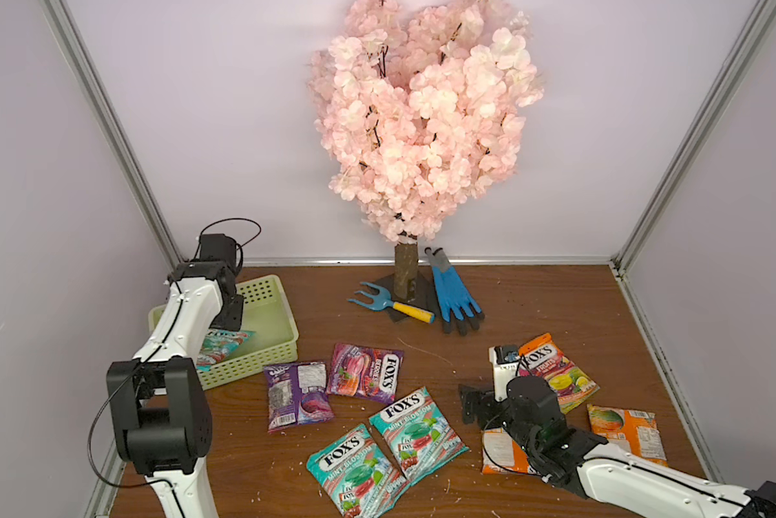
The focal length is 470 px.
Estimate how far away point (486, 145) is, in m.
0.73
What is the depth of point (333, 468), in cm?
86.7
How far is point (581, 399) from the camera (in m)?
0.97
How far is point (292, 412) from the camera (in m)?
0.93
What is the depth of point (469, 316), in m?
1.09
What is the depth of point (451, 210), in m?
0.90
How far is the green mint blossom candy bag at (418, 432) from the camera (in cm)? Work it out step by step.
Edges: (400, 399), (437, 465)
Actual span ~ 14.5 cm
Span in pixels = sqrt((437 - 400)**2 + (465 - 399)**2) = 76 px
Distance = focal length * actual span / span in pixels = 470 * 14.5 / 76 = 89.7 cm
